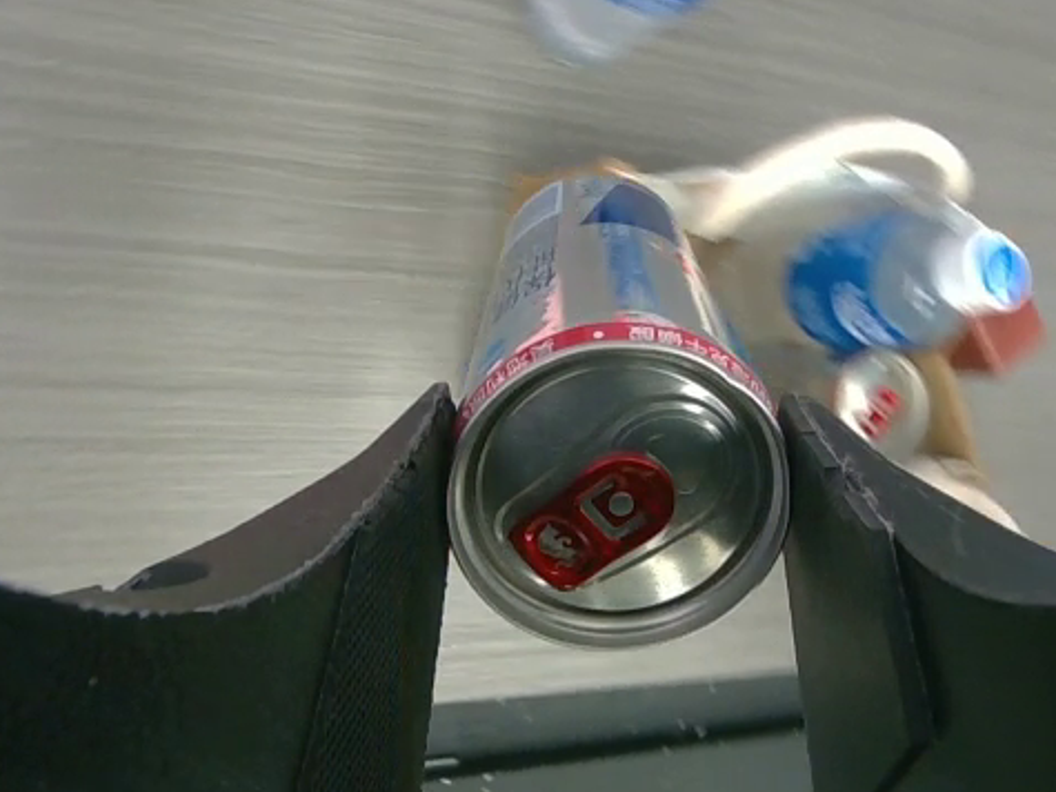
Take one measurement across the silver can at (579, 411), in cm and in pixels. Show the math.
True size ≈ 4.5 cm
Opposite edges: (461, 411), (772, 411)
Size in pixels = 772 - 461 = 311 px
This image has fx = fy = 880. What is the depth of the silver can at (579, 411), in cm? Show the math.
Depth = focal length · true size / size in pixels = 880 · 4.5 / 311 = 12.7 cm
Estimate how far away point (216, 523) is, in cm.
42.0
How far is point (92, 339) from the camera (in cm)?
40.1
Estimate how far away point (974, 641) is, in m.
0.064
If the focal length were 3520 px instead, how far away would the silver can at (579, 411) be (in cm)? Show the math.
Depth = focal length · true size / size in pixels = 3520 · 4.5 / 311 = 50.9 cm
